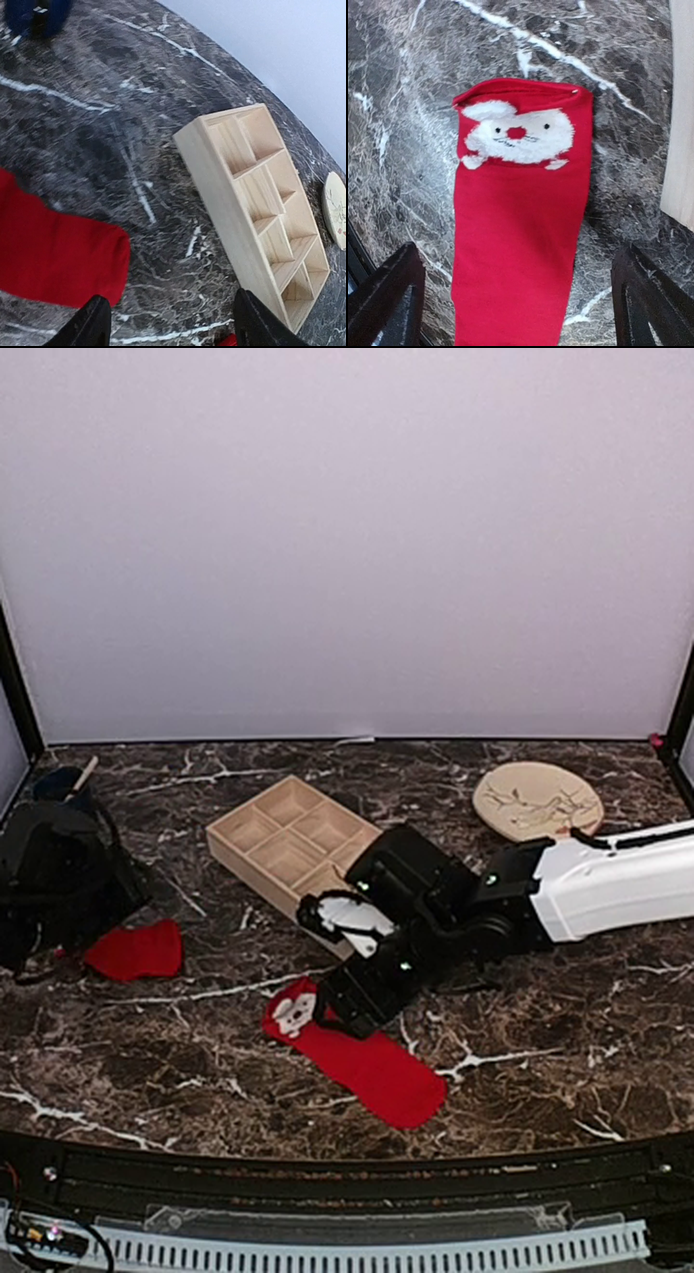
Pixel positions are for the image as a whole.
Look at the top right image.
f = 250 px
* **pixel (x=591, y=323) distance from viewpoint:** 147 mm
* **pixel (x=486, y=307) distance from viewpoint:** 159 mm
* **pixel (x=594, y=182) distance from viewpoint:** 141 mm
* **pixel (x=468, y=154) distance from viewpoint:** 152 mm
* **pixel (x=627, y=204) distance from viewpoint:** 137 mm
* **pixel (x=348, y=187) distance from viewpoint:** 186 mm
